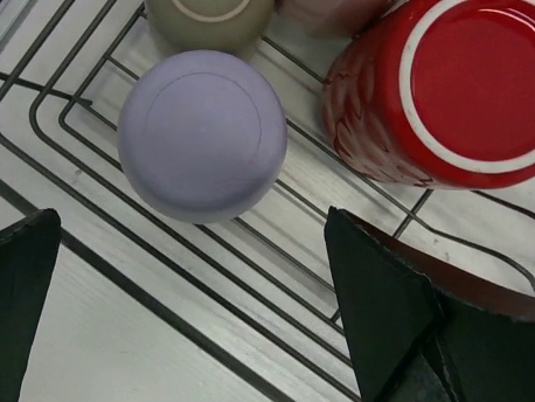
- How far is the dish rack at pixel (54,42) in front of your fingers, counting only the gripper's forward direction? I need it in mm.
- Looks like 163 mm.
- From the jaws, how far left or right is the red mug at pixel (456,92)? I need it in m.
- Roughly 0.100 m right for the red mug at pixel (456,92).
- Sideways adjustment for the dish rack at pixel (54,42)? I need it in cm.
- 8.8 cm left, roughly.
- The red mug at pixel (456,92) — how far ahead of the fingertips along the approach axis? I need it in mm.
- Around 53 mm forward.
